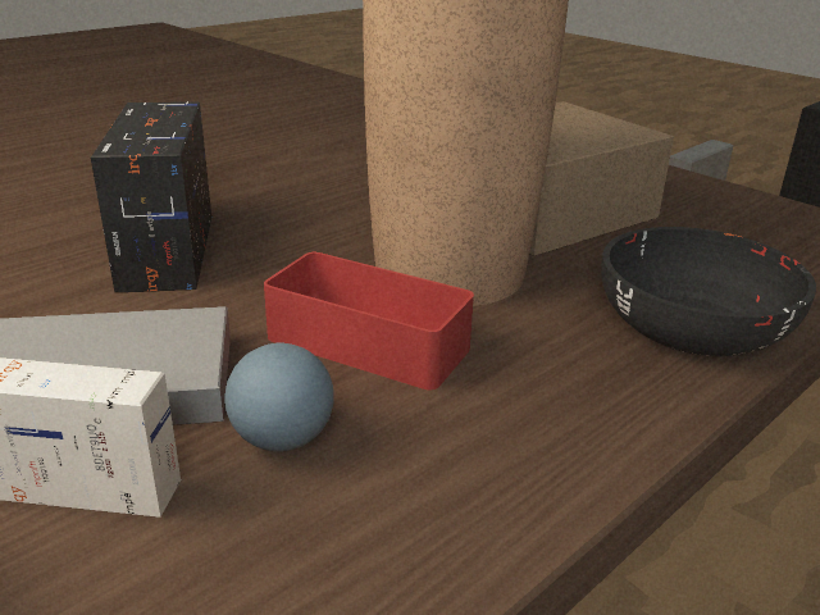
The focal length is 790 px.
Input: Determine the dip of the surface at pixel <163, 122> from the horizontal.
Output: 0 degrees
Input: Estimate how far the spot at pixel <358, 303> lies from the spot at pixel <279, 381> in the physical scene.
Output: 5 in
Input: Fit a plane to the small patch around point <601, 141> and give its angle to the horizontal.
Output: 0 degrees
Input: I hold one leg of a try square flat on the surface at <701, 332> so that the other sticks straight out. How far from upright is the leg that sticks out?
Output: 78 degrees
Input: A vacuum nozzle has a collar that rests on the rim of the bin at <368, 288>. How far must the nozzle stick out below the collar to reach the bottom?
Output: 1 in
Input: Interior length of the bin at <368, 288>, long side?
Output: 4 in
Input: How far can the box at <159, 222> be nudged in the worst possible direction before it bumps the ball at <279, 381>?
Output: 5 in
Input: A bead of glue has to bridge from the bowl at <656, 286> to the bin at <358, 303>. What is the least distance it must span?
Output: 3 in
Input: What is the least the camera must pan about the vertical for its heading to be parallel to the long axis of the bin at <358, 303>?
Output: 64 degrees
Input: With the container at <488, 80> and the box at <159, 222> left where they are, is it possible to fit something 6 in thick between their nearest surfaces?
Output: nope
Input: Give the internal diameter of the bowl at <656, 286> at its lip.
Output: 4 in
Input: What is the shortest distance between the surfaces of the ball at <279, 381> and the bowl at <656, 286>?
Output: 6 in
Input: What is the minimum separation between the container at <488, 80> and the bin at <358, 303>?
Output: 1 in
